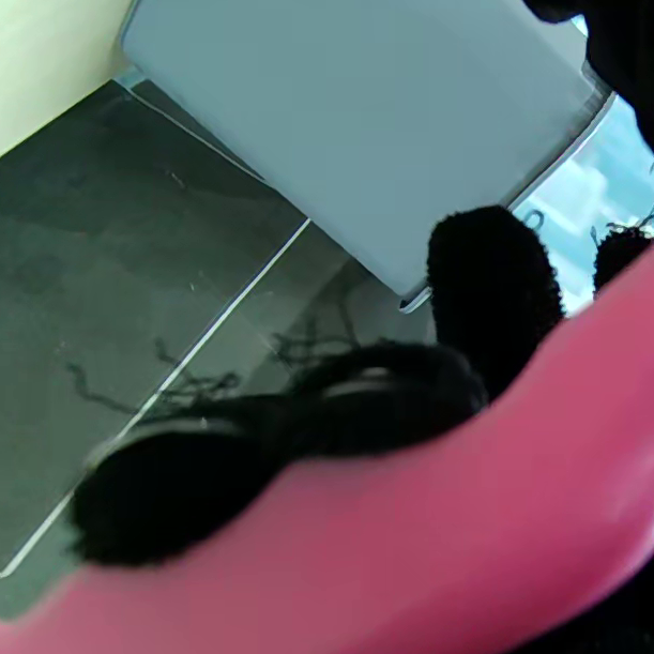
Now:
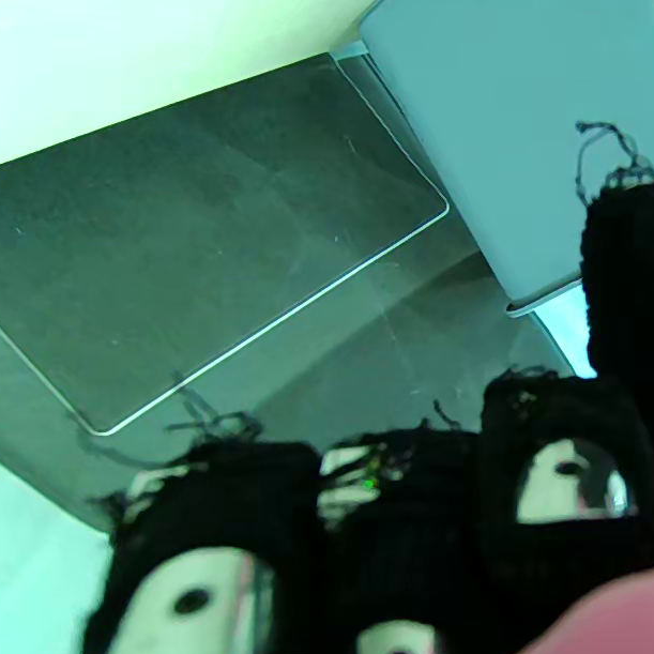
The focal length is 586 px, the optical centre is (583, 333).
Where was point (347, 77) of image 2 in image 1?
[148, 104]
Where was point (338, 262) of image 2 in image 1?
[205, 309]
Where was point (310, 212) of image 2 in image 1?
[154, 267]
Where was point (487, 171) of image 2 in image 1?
[324, 171]
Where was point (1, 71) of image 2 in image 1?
out of view
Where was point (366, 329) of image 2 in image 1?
[259, 371]
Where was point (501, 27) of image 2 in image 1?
[275, 7]
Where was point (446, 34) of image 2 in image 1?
[220, 32]
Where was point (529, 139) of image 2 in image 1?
[354, 124]
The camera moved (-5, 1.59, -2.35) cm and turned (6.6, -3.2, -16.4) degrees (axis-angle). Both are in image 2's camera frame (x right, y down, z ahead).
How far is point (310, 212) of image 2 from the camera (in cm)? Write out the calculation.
In image 1: (154, 267)
Lens distortion: small
Corrected for the turn = (154, 267) rotated by (-6.6, 3.2, 16.4) degrees = (233, 228)
Disparity in x = 233 - 310 = -77 px
Pixels from centre = 233 - 583 = -350 px
Depth = (focal length * move right - pixels from centre * move ahead) / disparity = (586 * (-5) - (-350) * (-2.35)) / (-77) = (-2930 - 822.5) / (-77) = -3752.5 / (-77) = 48.7 cm
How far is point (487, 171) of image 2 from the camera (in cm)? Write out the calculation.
In image 1: (324, 171)
Lens distortion: small
Corrected for the turn = (324, 171) rotated by (-6.6, 3.2, 16.4) degrees = (413, 185)
Disparity in x = 413 - 487 = -74 px
Pixels from centre = 413 - 583 = -170 px
Depth = (focal length * move right - pixels from centre * move ahead) / disparity = (586 * (-5) - (-170) * (-2.35)) / (-74) = (-2930 - 399.5) / (-74) = -3329.5 / (-74) = 45.0 cm
